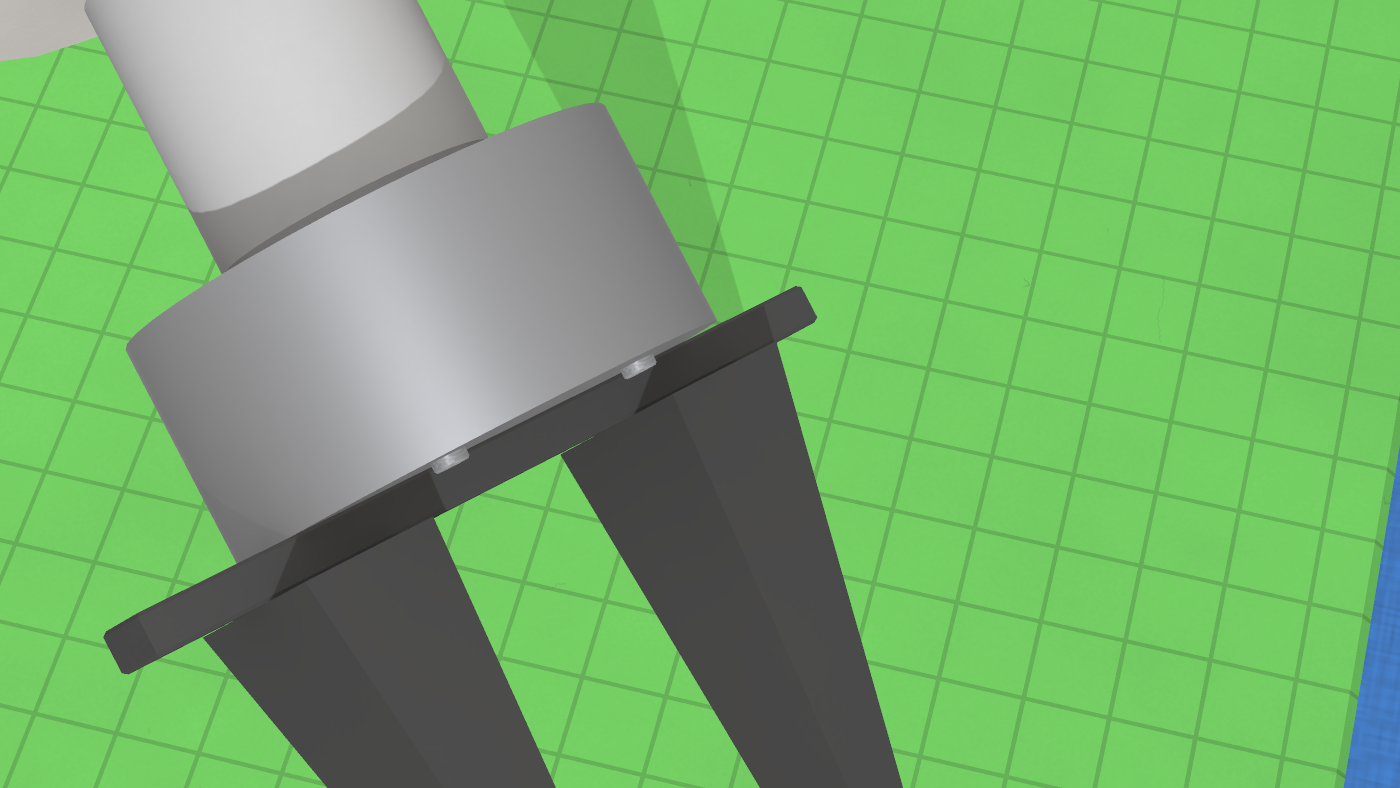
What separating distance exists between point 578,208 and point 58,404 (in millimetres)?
275

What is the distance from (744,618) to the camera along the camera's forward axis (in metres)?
0.411

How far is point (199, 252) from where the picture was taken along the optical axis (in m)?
0.642

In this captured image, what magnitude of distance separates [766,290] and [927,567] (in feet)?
0.239

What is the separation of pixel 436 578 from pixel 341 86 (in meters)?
0.064

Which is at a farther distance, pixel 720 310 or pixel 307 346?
pixel 720 310

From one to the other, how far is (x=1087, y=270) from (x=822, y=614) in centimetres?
24.2

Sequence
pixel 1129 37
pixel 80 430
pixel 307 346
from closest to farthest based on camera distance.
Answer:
pixel 307 346, pixel 80 430, pixel 1129 37

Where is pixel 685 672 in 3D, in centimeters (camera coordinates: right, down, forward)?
(-0.3, 5.5, 59.3)

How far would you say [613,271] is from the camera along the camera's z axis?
0.378 metres

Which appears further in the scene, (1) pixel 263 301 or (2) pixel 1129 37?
(2) pixel 1129 37

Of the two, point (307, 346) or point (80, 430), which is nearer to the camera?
point (307, 346)

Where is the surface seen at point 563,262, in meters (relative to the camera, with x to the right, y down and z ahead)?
(-0.017, -0.016, 0.373)

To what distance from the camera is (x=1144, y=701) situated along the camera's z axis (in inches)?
23.17

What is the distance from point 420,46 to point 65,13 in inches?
2.09

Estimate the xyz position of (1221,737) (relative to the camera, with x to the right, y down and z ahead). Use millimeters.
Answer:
(102, 67, 585)

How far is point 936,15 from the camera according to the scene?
67.1 cm

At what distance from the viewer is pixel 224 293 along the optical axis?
370mm

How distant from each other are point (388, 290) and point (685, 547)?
0.069 m

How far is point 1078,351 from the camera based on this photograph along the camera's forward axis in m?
0.628

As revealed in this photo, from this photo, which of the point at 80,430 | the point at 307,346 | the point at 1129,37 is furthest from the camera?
the point at 1129,37

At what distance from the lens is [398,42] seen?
0.389 meters

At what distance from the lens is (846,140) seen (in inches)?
25.76
